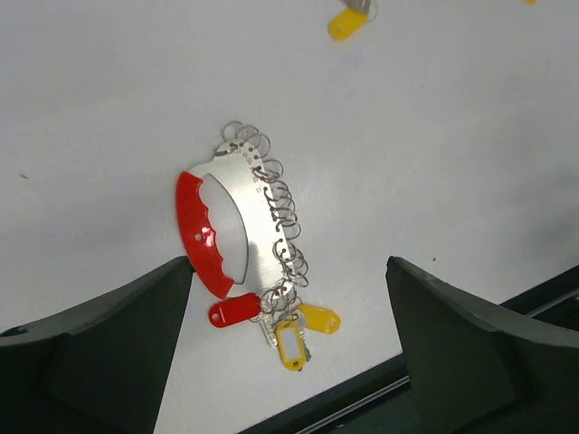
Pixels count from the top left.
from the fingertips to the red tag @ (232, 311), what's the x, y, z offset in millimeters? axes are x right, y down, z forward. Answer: (-52, 62, 168)
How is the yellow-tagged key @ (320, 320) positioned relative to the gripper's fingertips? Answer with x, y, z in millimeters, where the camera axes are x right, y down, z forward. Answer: (30, 77, 191)
